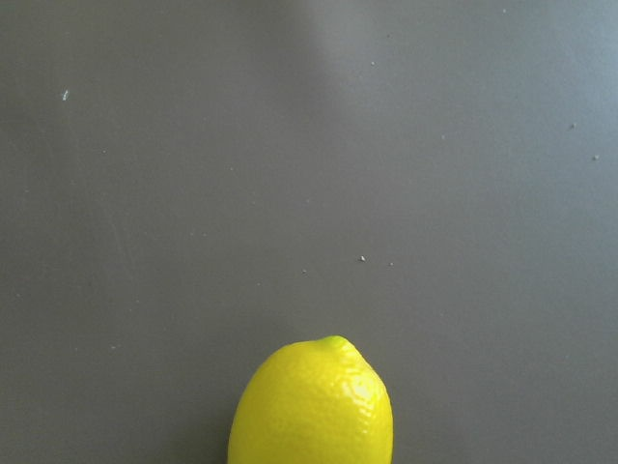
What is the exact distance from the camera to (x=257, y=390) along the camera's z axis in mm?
180

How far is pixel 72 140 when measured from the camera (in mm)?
257

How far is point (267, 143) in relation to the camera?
0.270m

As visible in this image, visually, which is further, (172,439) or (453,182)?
(453,182)

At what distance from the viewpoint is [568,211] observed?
278 mm

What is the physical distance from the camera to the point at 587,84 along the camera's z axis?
0.314m

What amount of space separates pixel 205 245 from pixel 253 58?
129 millimetres

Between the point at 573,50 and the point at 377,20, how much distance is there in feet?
0.475

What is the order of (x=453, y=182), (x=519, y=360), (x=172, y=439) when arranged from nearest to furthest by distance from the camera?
1. (x=172, y=439)
2. (x=519, y=360)
3. (x=453, y=182)

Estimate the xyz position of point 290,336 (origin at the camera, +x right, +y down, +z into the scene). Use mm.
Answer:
(-10, 53, 234)

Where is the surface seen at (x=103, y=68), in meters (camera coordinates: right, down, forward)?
(-0.126, -0.102, 0.275)

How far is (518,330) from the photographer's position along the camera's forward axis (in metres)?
0.249

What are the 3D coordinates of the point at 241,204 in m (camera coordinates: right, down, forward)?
(-0.038, -0.017, 0.256)

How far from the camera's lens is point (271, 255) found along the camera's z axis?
0.248m

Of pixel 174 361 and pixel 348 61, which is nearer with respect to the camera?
pixel 174 361

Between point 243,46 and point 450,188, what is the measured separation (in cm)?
16.0

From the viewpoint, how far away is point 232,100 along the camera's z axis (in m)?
0.278

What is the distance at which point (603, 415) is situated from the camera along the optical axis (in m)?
0.239

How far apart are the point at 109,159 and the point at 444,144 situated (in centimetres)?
20.2

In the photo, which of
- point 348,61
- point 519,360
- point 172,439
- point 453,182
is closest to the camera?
point 172,439

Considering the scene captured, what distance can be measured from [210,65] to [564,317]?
260 millimetres

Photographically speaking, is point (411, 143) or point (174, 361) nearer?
point (174, 361)
